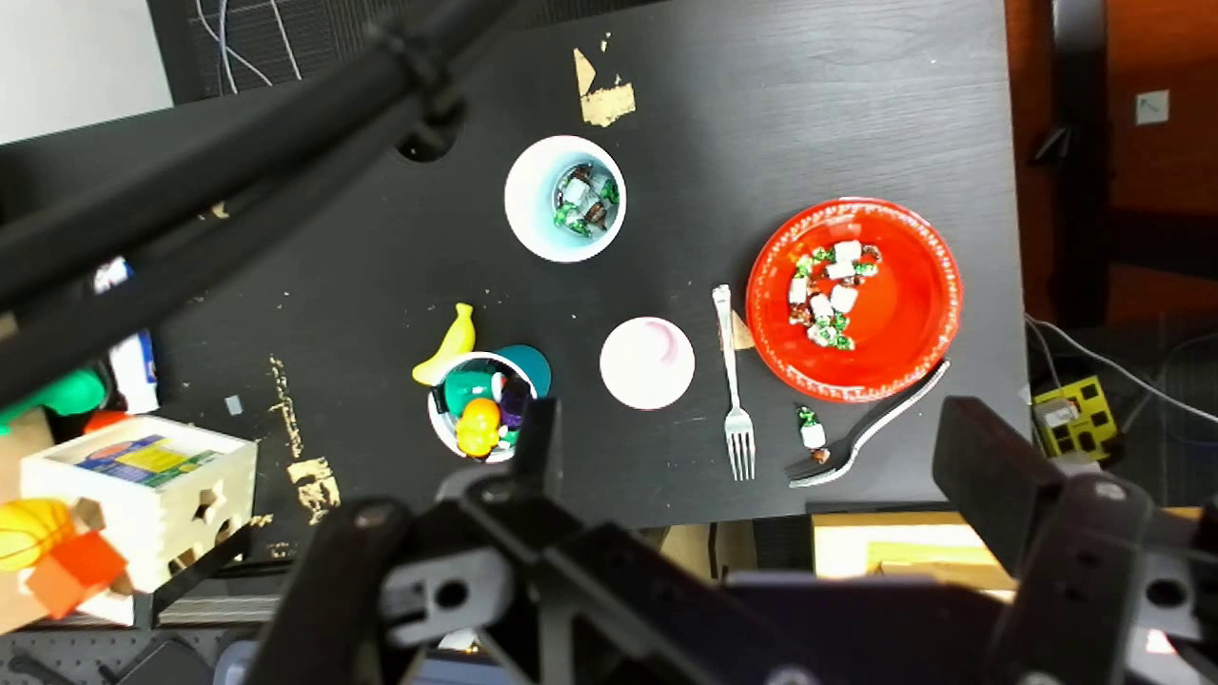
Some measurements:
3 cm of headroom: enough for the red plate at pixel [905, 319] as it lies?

no

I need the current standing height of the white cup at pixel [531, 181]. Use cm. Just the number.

11

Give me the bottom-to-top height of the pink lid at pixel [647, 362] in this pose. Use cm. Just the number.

10

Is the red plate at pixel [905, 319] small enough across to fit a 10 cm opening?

no

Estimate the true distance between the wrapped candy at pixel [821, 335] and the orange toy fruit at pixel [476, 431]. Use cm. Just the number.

32

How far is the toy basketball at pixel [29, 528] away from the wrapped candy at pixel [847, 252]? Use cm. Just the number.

76

